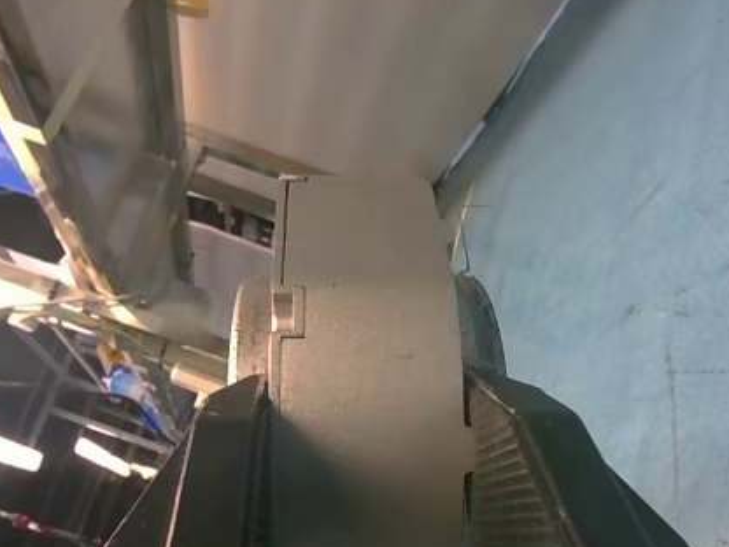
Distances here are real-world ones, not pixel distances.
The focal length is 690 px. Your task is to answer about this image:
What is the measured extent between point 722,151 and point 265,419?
30.4 cm

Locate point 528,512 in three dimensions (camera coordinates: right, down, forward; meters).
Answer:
(0.017, 0.025, 0.072)

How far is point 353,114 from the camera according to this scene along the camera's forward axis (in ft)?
3.058

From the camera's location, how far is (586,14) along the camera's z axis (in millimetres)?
612

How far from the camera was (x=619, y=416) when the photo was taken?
32.6 cm

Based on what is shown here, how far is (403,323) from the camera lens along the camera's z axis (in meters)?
0.093

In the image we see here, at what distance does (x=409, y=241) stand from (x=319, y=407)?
0.102 ft

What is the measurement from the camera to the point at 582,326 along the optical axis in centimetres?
39.9

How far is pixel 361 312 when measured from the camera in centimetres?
9.4

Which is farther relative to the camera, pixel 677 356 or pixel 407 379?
pixel 677 356

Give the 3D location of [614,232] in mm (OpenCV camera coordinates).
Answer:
(137, -22, 403)

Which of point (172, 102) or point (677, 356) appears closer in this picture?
point (677, 356)

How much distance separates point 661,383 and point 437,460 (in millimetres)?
246

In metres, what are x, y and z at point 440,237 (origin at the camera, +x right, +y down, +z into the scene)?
(0.011, -0.005, 0.108)

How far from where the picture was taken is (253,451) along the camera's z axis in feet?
0.241

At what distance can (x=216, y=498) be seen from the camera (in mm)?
67

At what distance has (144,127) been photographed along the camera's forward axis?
86.7 centimetres

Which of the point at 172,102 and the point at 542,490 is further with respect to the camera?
the point at 172,102

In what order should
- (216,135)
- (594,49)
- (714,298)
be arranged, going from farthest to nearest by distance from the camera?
(216,135)
(594,49)
(714,298)

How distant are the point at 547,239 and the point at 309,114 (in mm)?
529

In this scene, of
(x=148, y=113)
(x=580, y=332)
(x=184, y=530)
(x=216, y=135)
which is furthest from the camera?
(x=216, y=135)

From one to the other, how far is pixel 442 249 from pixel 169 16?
781 mm

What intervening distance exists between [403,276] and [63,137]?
63.4 cm
